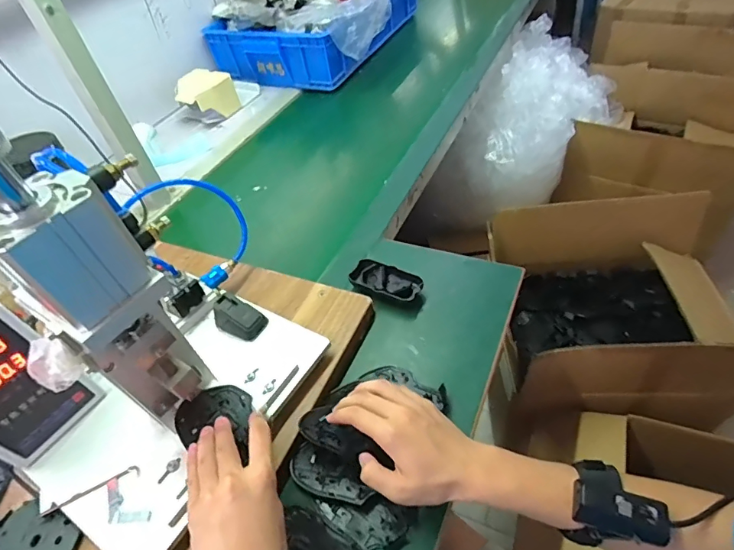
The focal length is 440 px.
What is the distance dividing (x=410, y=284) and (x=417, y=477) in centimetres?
29.7

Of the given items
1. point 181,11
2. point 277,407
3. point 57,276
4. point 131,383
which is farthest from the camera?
point 181,11

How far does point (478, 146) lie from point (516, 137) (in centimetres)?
10.0

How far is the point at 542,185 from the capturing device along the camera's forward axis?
1.23 metres

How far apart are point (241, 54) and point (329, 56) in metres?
0.26

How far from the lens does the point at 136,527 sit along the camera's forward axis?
0.44 meters

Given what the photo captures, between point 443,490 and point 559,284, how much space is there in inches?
30.05

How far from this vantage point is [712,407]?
0.89m

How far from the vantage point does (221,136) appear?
1068 millimetres

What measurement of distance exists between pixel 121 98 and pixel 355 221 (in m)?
0.72

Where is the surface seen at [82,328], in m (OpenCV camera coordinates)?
(-0.193, 0.036, 0.308)

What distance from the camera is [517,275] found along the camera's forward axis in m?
0.66

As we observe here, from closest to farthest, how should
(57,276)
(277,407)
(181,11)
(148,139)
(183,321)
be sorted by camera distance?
(57,276) → (277,407) → (183,321) → (148,139) → (181,11)

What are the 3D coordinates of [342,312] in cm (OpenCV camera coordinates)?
(-3.3, 5.3, 61.9)

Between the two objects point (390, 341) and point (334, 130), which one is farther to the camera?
point (334, 130)

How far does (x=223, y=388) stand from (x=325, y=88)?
2.963ft

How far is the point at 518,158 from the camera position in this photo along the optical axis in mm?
1176

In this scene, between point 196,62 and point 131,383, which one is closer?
point 131,383

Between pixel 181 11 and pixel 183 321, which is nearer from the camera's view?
pixel 183 321

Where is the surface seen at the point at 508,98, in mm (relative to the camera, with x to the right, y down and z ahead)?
(390, -482, 1197)

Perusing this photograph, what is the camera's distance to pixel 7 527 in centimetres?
46.5

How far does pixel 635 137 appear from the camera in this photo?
3.820 feet

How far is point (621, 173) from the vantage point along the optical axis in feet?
4.20
